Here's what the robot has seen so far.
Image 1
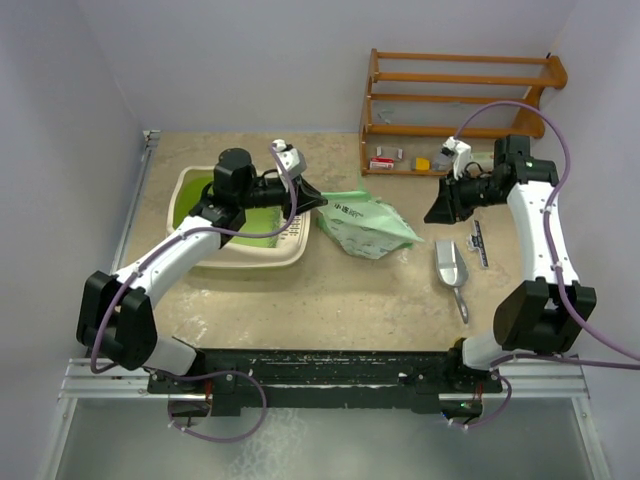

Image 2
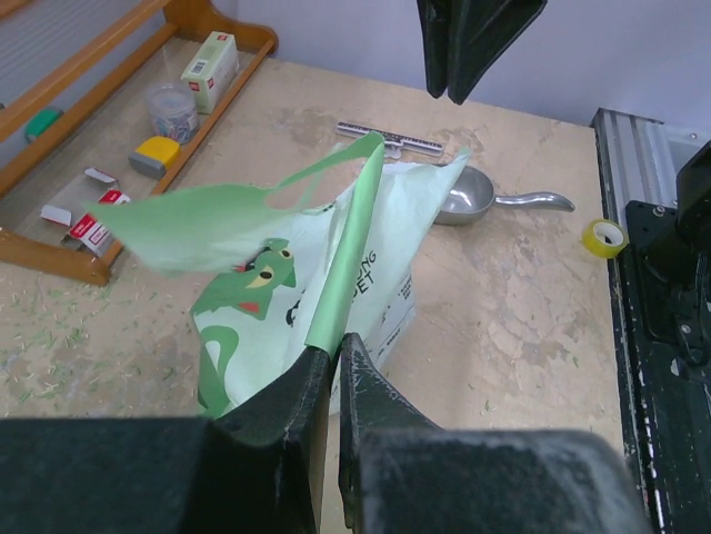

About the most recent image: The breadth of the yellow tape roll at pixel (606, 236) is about 4.6 cm.
